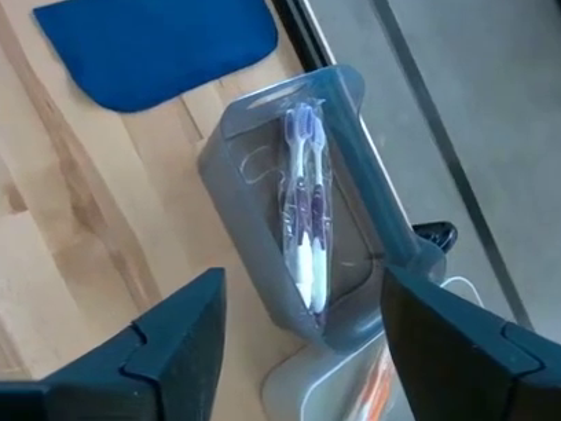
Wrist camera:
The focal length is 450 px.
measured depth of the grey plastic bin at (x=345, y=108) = 0.4 m.
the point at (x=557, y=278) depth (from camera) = 1.9 m.
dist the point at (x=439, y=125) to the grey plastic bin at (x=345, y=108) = 1.5 m.
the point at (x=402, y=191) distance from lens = 1.6 m.
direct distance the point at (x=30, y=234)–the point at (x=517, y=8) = 2.4 m.
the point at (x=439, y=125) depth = 1.7 m.
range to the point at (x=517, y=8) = 2.1 m.
